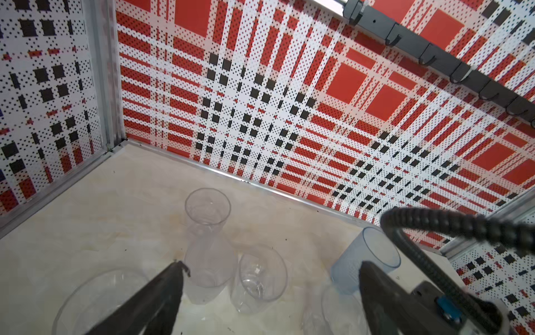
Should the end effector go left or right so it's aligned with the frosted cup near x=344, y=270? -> right
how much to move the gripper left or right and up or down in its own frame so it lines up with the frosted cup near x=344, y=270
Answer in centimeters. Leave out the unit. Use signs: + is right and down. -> (16, 29)
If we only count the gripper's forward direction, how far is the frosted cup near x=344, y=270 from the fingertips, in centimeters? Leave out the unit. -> 21
